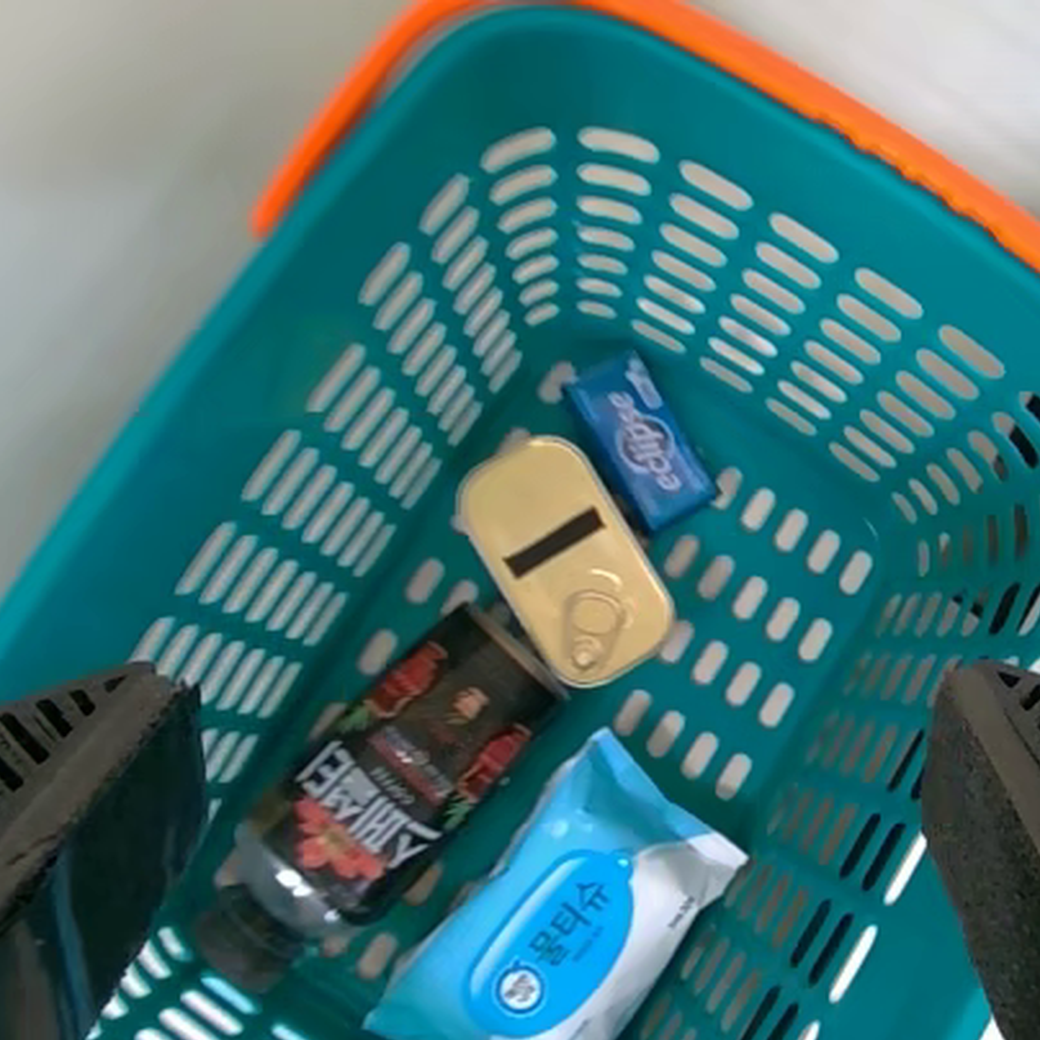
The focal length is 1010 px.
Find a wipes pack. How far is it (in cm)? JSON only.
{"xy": [559, 940], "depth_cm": 38.3}
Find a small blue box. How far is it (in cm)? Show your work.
Position in the image: (639, 441)
Edge pixels: (595, 369), (679, 516)
Span in the image = √((679 − 595)² + (516 − 369)²) = 169 px
Real span ≈ 7.5 cm
Depth = focal length × real span / span in the image = 1010 × 7.5 / 169 = 44.8 cm
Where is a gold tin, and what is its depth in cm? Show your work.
Position in the image: (565, 562)
Edge pixels: (499, 455), (633, 666)
Span in the image = √((633 − 499)² + (666 − 455)²) = 250 px
Real span ≈ 10.1 cm
Depth = focal length × real span / span in the image = 1010 × 10.1 / 250 = 40.8 cm
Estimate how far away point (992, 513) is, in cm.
37.6
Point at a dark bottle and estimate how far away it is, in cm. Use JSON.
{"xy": [397, 789], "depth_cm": 37.0}
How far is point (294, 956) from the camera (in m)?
0.385
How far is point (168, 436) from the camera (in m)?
0.245
